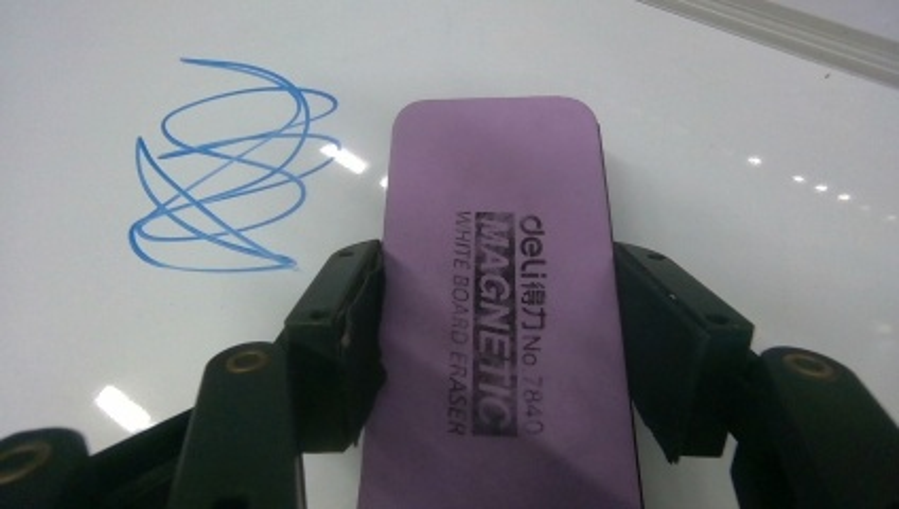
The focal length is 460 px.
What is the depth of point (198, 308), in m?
0.13
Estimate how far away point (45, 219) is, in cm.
14.4
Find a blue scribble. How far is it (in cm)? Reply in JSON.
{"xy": [189, 206], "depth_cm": 14.2}
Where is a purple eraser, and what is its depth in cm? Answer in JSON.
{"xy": [501, 427], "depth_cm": 7.8}
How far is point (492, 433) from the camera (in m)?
0.08
